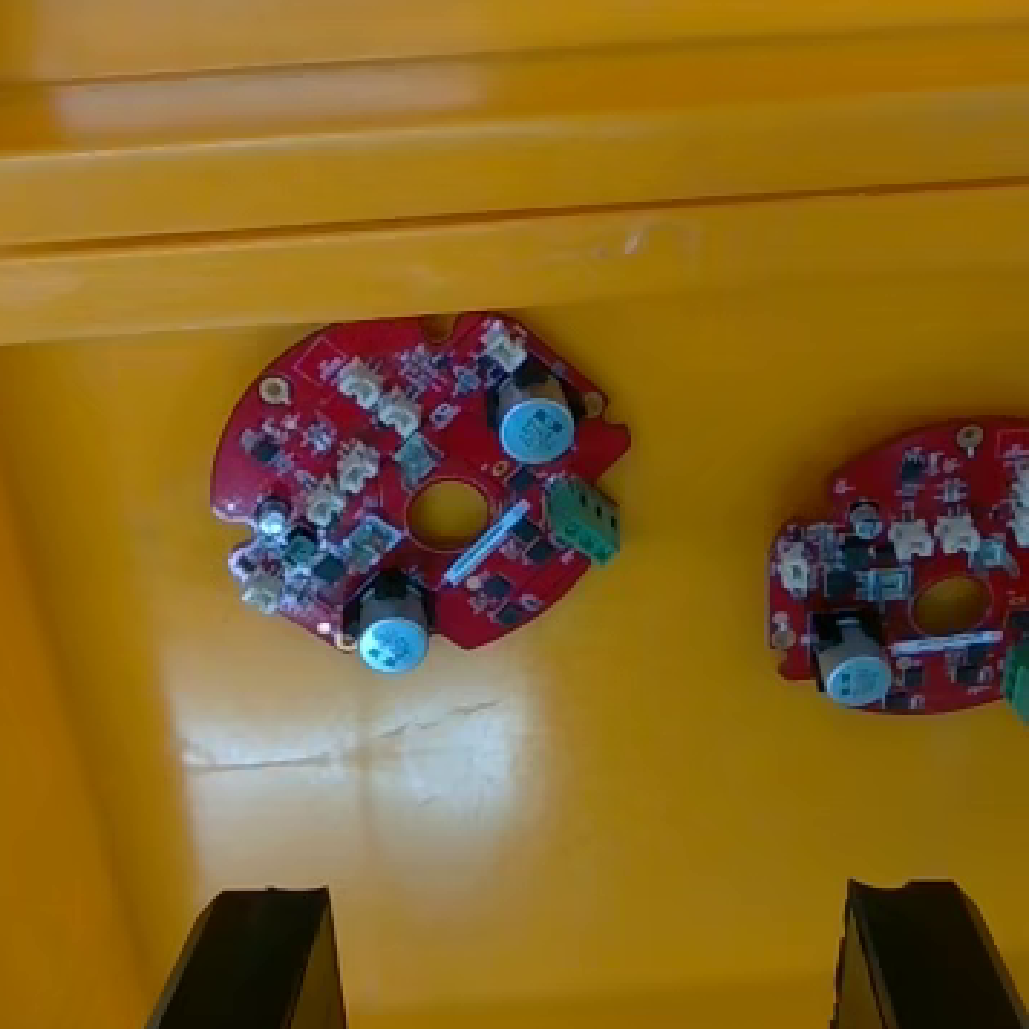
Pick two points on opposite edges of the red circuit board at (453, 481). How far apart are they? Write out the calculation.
Actual span ≈ 8.6 cm
Endpoints: (214, 481), (595, 481)
Span in the image = 595 − 214 = 381 px
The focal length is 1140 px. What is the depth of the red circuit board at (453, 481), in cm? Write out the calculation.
Depth = focal length × actual span ÷ span in the image = 1140 × 8.6 ÷ 381 = 25.7 cm
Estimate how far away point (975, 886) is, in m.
0.327
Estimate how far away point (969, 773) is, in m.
0.311
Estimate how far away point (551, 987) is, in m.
0.332
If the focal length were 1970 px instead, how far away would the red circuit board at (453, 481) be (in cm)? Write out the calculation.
Depth = focal length × actual span ÷ span in the image = 1970 × 8.6 ÷ 381 = 44.5 cm
